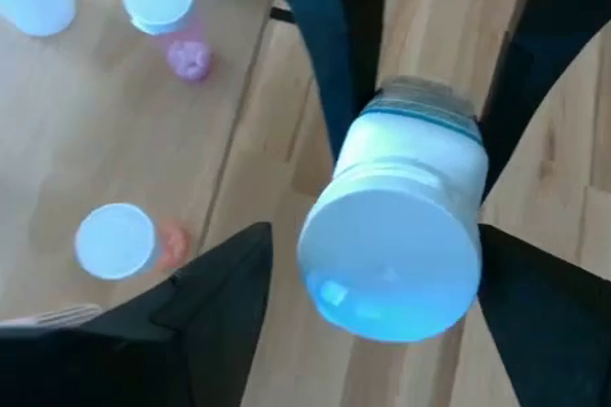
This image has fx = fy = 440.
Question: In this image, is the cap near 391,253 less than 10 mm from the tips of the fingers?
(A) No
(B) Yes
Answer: (A) No

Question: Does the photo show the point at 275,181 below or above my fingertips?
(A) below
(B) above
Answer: (B) above

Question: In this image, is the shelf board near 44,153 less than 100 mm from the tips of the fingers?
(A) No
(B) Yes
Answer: (A) No

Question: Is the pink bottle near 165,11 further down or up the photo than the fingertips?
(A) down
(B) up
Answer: (B) up

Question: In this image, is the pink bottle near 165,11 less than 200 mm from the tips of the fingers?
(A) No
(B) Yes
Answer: (B) Yes

